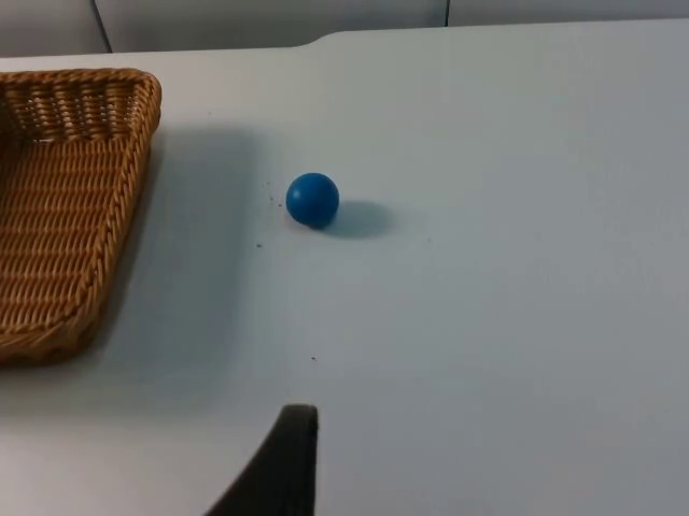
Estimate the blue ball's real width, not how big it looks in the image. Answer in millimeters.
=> 42 mm
